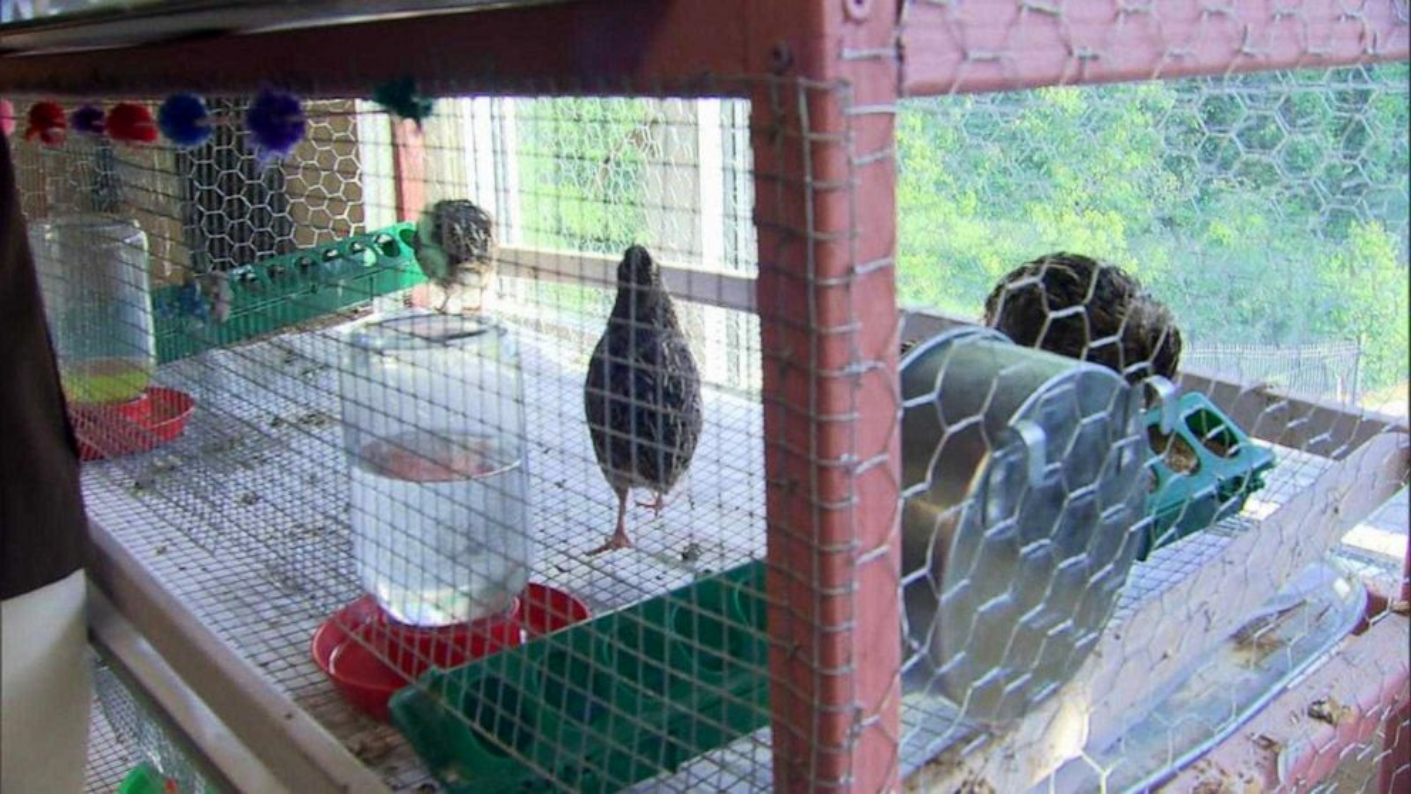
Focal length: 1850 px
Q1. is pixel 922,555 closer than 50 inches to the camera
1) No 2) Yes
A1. 2)

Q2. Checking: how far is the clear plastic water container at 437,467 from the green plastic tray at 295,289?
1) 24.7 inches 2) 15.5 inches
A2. 2)

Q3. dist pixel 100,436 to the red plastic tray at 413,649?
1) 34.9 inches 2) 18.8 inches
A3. 2)

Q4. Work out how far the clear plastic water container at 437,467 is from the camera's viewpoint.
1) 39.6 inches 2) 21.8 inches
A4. 1)

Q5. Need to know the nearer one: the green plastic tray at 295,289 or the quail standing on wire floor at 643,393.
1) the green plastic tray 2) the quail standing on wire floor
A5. 2)

